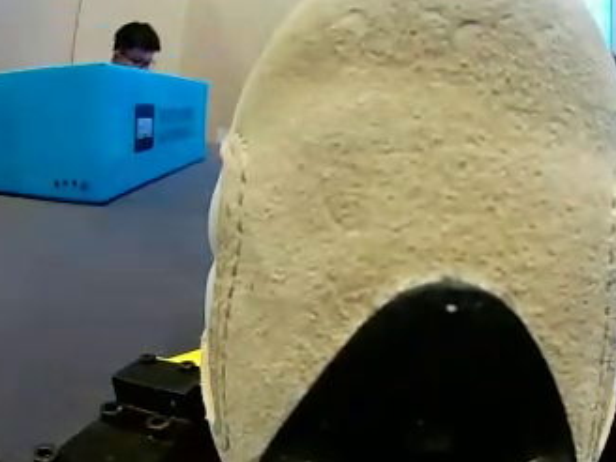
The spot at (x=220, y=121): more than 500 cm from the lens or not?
No.
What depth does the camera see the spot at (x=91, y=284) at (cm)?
21.3 cm from the camera.
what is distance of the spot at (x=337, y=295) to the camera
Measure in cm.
6.2 cm from the camera.
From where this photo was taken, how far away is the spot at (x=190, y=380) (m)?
That's 0.090 m.
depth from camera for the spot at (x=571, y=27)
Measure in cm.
Its depth is about 5.4 cm.
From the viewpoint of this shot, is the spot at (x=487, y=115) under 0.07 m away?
Yes.
